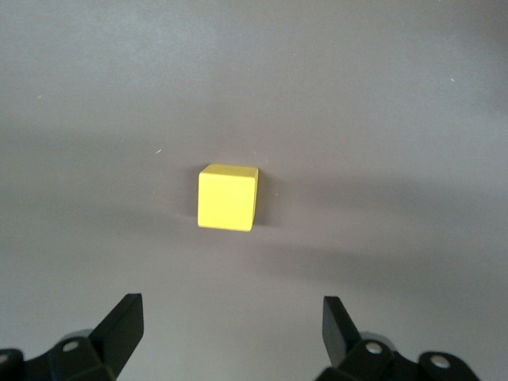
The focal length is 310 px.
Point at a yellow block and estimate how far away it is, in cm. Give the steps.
Position in the image: (228, 186)
Edge pixels: (199, 194), (256, 199)
Apparent size = sqrt((256 - 199)**2 + (199 - 194)**2) = 57 px
Real size ~ 5.1 cm
Depth = focal length * real size / apparent size = 310 * 5.1 / 57 = 27.7 cm
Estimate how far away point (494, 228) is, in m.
0.306
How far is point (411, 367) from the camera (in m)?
0.101
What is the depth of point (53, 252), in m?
0.355
